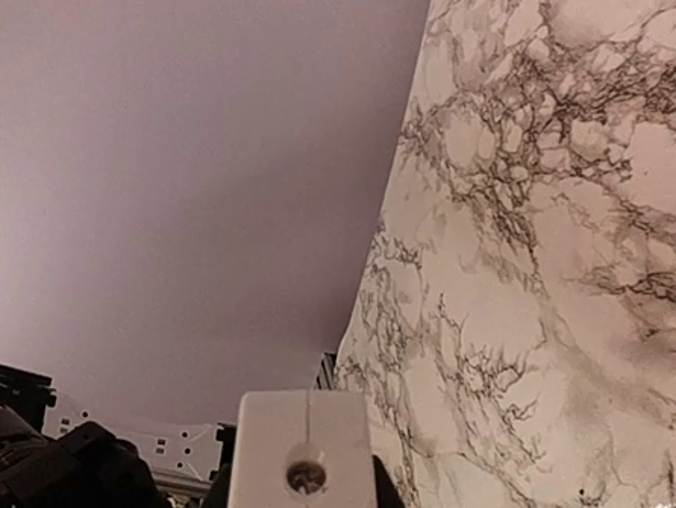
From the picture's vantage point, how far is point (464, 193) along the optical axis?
0.435 metres

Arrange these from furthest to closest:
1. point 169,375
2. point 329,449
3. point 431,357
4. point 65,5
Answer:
1. point 169,375
2. point 65,5
3. point 431,357
4. point 329,449

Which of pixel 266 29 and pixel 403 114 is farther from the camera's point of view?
pixel 403 114

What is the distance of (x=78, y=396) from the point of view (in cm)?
73.8

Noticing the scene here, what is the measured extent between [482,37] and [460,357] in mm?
282

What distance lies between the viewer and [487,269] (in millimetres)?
373

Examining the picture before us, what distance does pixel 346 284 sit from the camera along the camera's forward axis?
74.4 centimetres

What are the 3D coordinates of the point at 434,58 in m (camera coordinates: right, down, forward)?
(0.113, -0.220, 0.559)

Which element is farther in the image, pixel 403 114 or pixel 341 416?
pixel 403 114

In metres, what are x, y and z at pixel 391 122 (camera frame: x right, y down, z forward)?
(0.075, -0.177, 0.691)

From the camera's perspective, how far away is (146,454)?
0.489 metres

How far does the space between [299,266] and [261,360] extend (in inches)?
6.15

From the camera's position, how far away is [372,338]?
0.594m

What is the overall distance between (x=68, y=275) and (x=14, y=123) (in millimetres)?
234

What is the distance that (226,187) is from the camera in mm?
686

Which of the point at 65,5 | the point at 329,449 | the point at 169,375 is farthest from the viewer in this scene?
the point at 169,375

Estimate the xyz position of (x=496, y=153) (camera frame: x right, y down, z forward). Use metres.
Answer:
(0.124, -0.076, 0.389)

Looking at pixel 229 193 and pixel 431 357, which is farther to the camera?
pixel 229 193

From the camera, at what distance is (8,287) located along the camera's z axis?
0.677 metres

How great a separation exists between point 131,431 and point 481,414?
1.165 ft

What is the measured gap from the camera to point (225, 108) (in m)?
0.659

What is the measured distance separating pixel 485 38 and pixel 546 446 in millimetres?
345

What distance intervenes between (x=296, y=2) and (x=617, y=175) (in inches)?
20.67
